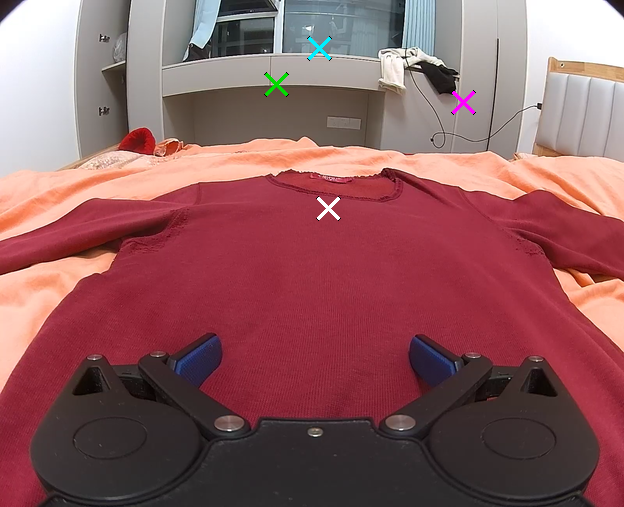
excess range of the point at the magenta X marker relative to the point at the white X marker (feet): 3.9
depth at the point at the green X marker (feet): 4.8
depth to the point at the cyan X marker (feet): 6.5
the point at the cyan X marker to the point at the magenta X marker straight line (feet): 4.3
